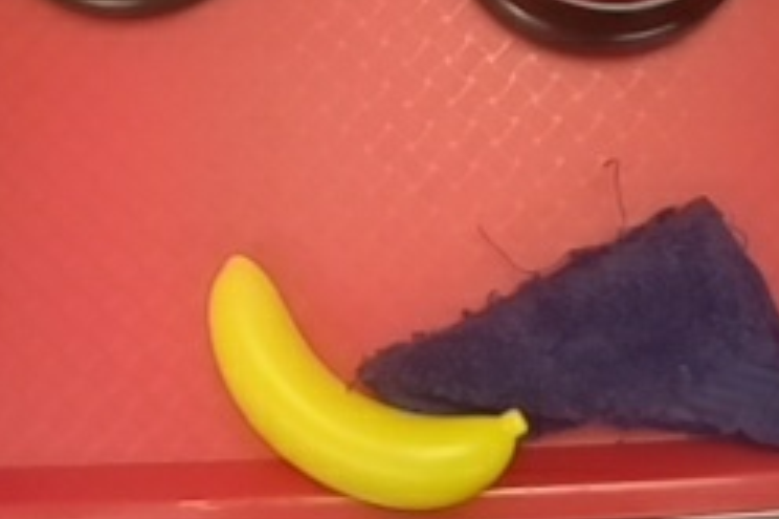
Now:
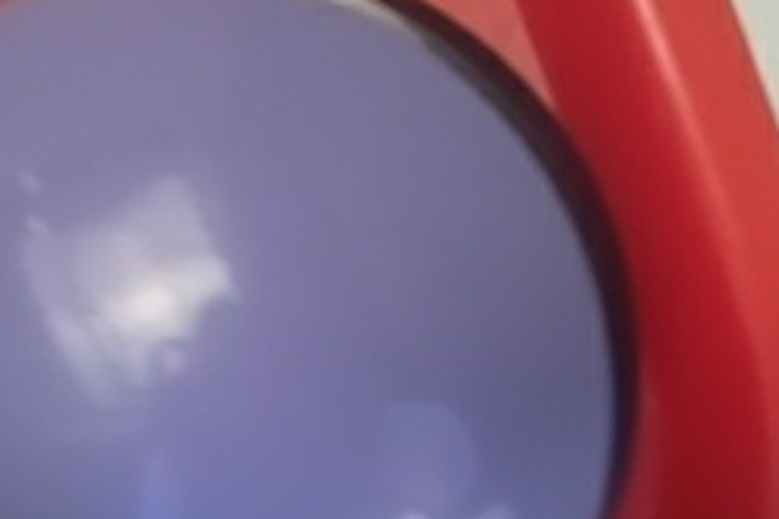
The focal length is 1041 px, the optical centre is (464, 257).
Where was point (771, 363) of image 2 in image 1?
out of view
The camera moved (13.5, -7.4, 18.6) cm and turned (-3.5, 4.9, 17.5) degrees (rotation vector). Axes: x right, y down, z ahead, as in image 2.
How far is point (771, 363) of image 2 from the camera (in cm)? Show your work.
Match in image 1: out of view, so can't triangulate
Estimated depth ≈ 9.9 cm
